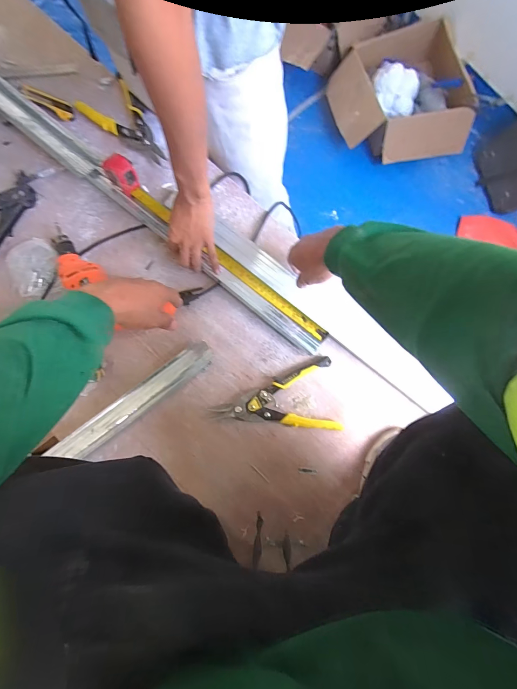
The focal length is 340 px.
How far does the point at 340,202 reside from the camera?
1.413 metres

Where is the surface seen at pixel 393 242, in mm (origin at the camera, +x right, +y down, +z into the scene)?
(138, -105, 344)

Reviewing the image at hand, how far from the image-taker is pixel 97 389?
0.649 metres

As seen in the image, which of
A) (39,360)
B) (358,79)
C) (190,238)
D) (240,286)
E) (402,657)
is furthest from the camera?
(358,79)

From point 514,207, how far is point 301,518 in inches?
57.23

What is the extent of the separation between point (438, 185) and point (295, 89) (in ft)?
2.372

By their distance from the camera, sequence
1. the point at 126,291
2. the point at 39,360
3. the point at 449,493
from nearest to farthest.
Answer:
the point at 449,493 → the point at 39,360 → the point at 126,291

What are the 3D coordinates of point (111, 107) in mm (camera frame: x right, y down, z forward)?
(-304, -494, 699)

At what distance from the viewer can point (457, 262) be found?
27.0cm

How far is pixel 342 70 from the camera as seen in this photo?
1.278 m

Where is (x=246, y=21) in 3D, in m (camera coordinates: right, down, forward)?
(-0.017, -0.463, 0.482)

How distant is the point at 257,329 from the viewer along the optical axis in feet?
2.148

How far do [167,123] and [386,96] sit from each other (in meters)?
1.215

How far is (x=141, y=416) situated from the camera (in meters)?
0.637

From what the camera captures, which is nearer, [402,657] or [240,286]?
[402,657]

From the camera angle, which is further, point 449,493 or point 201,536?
point 201,536

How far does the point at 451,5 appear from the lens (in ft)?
4.558

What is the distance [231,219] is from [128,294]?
1.143ft

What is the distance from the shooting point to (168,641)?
24.3cm

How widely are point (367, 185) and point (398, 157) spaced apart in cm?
17.0

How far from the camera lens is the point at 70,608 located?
22.1cm

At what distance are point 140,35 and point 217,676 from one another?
21.57 inches

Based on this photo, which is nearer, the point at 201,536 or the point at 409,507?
the point at 409,507
